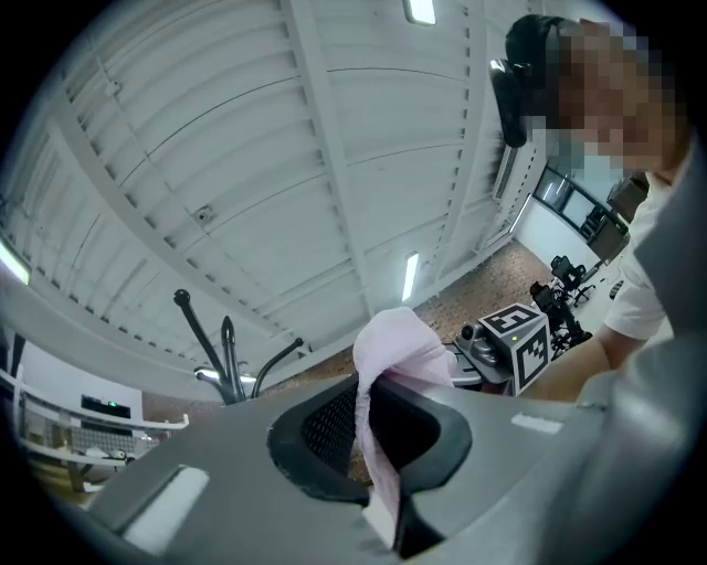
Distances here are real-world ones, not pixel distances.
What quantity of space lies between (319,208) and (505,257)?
499.9 cm

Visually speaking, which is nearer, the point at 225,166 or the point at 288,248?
the point at 225,166

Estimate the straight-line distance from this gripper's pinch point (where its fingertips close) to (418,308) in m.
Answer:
3.552

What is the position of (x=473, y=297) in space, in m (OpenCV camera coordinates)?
(2.589, 0.298, 3.336)

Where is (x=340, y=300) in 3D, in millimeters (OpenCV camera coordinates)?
(-269, 254, 2535)

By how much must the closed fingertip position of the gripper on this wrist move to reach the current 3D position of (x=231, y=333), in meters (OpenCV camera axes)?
(-0.261, 0.046, 0.170)

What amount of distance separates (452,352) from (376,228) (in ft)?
6.206

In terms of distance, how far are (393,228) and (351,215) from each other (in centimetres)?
82.9

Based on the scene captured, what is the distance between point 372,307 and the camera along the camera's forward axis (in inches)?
120.44

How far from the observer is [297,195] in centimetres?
122.0

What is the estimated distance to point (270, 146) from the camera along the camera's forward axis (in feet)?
2.808

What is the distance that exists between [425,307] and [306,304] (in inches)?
95.83

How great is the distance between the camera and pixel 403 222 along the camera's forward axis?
2.055m

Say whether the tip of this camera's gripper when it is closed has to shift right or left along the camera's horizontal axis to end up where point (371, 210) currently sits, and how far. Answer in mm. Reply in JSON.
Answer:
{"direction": "right", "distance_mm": 134}

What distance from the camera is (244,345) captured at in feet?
7.357

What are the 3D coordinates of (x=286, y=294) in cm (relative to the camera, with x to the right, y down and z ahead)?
(-88.1, 12.2, 195.7)

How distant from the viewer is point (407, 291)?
8.714 ft

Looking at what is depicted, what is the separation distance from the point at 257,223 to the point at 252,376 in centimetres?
245.1

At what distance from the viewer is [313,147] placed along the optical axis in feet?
3.268

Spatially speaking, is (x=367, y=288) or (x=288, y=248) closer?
(x=288, y=248)

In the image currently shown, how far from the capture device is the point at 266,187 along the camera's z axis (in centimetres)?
104.8

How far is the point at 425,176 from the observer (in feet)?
5.414

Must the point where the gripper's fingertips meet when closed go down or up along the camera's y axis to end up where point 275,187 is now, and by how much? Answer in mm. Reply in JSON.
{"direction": "up", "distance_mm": 790}

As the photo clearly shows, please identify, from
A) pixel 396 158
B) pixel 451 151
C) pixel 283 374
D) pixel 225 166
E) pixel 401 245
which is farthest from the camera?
pixel 283 374

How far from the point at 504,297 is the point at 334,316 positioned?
3870mm

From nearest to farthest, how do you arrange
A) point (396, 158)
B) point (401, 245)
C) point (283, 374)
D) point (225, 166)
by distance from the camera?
point (225, 166) < point (396, 158) < point (401, 245) < point (283, 374)

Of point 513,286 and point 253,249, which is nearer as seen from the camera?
point 253,249
